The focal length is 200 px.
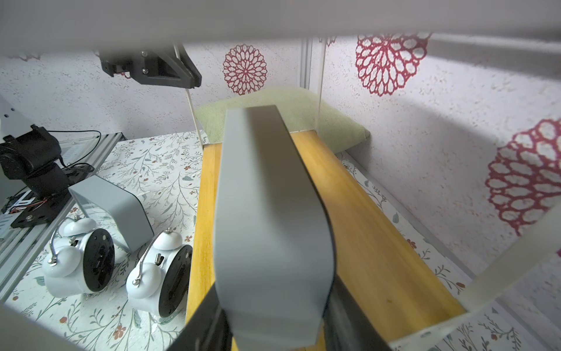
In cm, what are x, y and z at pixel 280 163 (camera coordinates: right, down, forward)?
(0.1, -0.4, 10.0)

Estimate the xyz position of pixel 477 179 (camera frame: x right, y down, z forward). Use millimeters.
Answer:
(330, 12, 323)

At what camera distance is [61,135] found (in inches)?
27.34

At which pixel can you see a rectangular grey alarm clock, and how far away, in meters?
(266, 212), 0.076 meters

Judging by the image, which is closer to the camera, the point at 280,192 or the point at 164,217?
the point at 280,192

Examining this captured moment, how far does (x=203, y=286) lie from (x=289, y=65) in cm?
80.9

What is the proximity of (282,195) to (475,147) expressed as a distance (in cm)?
40.0

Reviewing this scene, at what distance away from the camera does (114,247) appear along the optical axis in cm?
37.3

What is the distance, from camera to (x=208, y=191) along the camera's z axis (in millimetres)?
246

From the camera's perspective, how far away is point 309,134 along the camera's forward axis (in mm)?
351

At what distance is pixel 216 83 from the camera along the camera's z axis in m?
0.755

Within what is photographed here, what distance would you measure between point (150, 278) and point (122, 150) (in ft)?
1.900

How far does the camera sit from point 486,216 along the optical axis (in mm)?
319

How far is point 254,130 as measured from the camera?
0.423 feet

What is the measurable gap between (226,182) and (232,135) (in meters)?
0.043

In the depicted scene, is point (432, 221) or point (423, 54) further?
point (432, 221)

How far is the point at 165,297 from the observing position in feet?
0.829

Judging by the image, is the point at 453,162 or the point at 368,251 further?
the point at 453,162
